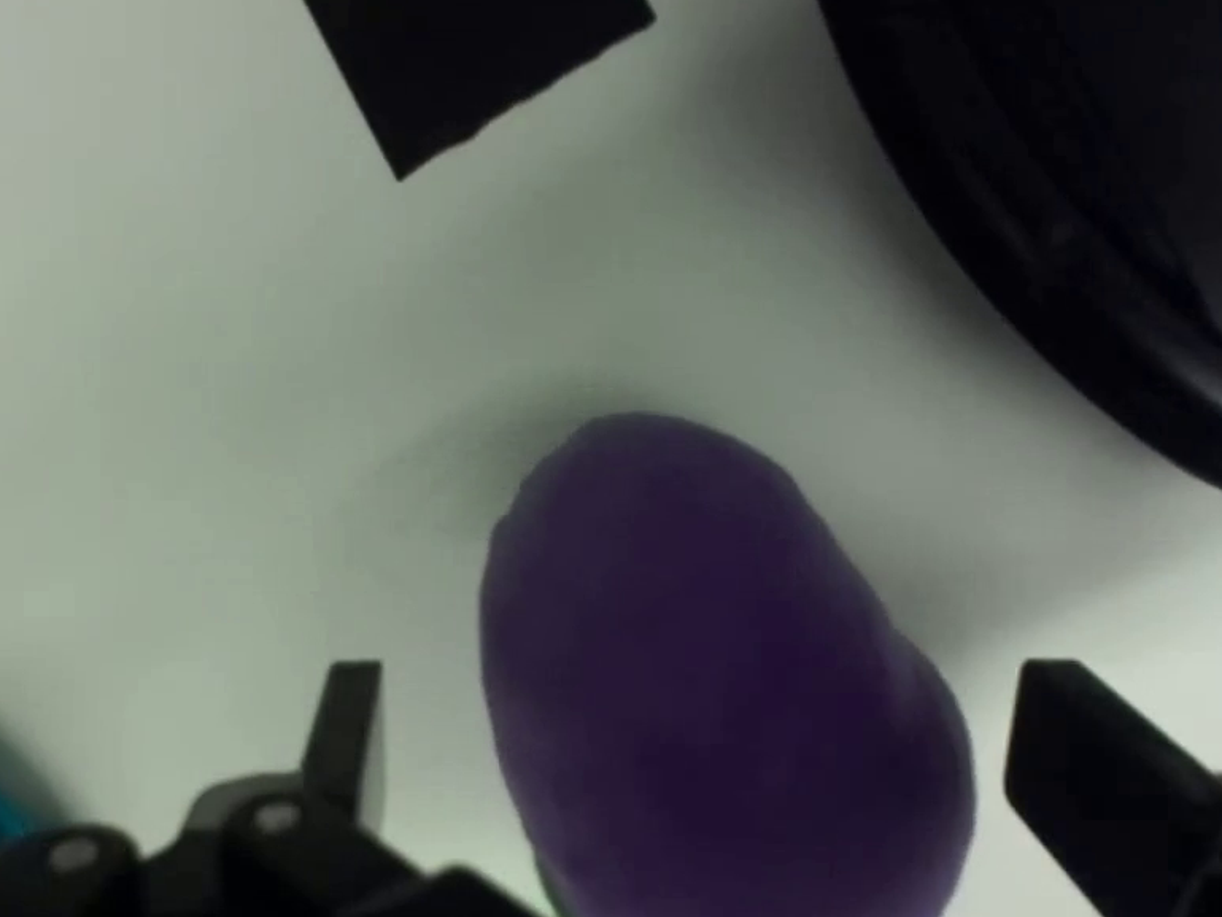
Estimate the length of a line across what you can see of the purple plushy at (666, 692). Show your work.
Actual size ≈ 6.1 cm
Edges: (488, 704), (937, 675)
Size in the image = sqrt((937 - 488)^2 + (704 - 675)^2) = 450 px
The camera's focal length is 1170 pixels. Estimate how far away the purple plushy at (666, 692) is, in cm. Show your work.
Distance = focal length * actual size / size in the image = 1170 * 6.1 / 450 = 15.9 cm
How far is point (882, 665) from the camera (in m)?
0.15
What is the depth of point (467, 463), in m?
0.21
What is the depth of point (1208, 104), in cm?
16.7
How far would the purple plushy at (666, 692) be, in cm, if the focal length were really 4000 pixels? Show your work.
Distance = focal length * actual size / size in the image = 4000 * 6.1 / 450 = 54.2 cm
